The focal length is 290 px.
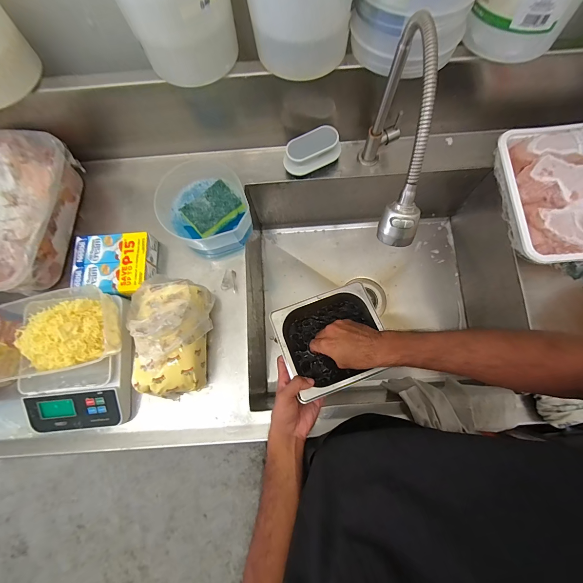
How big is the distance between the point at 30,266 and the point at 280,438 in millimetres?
479

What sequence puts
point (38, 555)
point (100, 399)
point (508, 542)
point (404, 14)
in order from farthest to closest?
point (38, 555) → point (100, 399) → point (404, 14) → point (508, 542)

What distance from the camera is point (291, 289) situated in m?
0.75

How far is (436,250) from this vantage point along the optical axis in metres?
0.74

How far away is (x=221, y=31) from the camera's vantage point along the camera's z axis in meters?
0.42

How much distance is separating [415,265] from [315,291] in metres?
0.26

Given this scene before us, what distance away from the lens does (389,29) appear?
0.39 meters

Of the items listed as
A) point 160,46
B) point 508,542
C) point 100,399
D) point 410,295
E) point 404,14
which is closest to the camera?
point 508,542

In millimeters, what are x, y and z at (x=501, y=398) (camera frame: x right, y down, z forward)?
(347, 177, 463)

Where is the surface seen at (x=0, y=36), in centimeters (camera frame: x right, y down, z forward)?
(-40.1, -35.0, 43.6)

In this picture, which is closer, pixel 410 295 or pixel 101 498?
pixel 410 295

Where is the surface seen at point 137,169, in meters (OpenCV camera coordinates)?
(-0.328, -0.257, 0.648)

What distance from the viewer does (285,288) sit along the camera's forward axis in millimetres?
751

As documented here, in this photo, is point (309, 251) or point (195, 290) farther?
point (309, 251)

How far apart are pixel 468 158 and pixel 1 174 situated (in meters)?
0.83

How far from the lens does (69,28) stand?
506mm

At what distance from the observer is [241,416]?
0.50 metres

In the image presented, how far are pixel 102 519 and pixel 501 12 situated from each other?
72.87 inches

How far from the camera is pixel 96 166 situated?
62.6cm

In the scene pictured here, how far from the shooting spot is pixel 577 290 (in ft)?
1.65

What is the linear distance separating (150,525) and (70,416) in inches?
40.91

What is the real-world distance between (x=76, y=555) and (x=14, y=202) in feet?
4.71

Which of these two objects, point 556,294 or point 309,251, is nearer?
point 556,294
